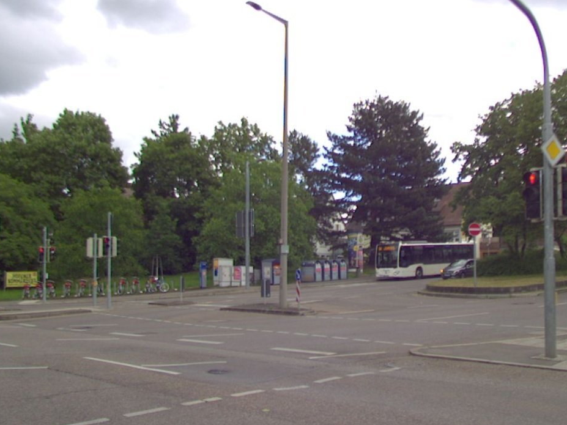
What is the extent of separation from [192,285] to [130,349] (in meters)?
32.4

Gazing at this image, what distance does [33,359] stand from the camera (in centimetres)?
1004

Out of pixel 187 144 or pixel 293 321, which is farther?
pixel 187 144

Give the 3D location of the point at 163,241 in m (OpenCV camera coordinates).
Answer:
(-10.97, 2.63, 56.53)

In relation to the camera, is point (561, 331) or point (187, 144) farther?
point (187, 144)

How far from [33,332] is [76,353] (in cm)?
536

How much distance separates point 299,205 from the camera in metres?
49.3

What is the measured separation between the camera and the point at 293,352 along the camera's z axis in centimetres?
1071

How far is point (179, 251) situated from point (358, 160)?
19.6 meters

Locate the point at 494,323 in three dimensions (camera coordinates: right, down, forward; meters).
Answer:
(5.06, 2.56, 14.20)

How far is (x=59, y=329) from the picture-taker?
16.1 meters

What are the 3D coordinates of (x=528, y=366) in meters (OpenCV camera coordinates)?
(3.51, 2.14, 8.41)

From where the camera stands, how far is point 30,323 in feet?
63.0

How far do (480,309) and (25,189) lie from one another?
141 ft

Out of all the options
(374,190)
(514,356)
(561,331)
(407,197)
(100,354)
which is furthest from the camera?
(374,190)

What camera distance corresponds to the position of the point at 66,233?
1720 inches

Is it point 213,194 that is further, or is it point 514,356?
point 213,194

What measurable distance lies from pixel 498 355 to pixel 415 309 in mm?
10273

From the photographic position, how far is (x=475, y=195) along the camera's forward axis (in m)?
38.0

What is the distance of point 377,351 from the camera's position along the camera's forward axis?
10409mm

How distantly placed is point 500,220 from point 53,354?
2781 cm

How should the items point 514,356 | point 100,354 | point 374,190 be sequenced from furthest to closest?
point 374,190, point 100,354, point 514,356

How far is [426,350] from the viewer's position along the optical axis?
10.4 m
